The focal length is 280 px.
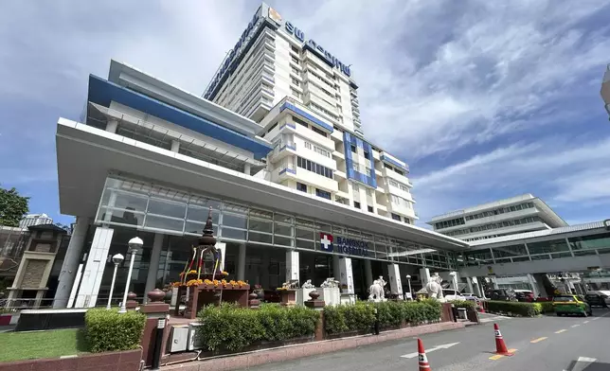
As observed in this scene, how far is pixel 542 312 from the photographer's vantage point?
2489cm

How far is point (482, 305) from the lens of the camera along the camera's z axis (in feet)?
89.1

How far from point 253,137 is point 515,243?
37.8 meters

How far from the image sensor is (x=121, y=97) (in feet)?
67.1

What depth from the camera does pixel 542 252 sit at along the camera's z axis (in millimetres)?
36031

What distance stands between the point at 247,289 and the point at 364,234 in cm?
1960

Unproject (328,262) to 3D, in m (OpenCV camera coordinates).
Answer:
(2.79, 9.26, 33.34)

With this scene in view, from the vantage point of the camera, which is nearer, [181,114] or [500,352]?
[500,352]

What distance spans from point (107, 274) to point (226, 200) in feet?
44.1

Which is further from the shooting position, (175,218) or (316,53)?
(316,53)

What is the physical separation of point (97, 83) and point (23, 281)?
683 inches

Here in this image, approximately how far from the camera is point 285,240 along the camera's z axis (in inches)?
865

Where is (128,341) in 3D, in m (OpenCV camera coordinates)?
(-3.90, 3.44, 6.13)

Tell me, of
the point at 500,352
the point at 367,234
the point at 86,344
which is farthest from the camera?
the point at 367,234

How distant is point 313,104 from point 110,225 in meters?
38.6

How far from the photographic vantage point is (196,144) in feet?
77.4

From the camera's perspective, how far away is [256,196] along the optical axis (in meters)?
19.8

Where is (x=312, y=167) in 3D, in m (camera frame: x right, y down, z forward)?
(0.88, -2.30, 34.53)

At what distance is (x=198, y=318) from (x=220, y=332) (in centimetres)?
127

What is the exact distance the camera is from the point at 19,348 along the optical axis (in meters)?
6.41

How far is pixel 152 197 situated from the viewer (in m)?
16.5

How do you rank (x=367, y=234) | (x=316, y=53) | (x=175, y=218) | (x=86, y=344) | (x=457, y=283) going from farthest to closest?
(x=316, y=53)
(x=457, y=283)
(x=367, y=234)
(x=175, y=218)
(x=86, y=344)

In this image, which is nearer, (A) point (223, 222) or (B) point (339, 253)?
(A) point (223, 222)
